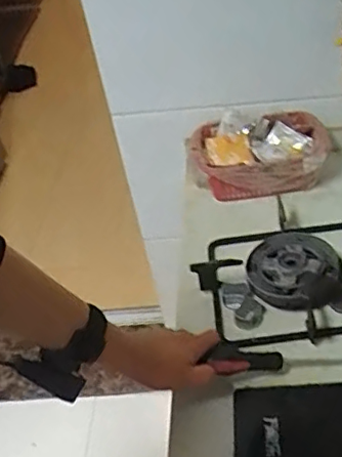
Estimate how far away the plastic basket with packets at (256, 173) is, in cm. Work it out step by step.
Endpoints: (188, 165), (331, 147)
Physical size ~ 24.4 cm
Apparent size = sqrt((331 - 188)**2 + (165 - 147)**2) = 144 px
Focal length ~ 570 px
Distance from the camera = focal length * physical size / apparent size = 570 * 24.4 / 144 = 96.6 cm
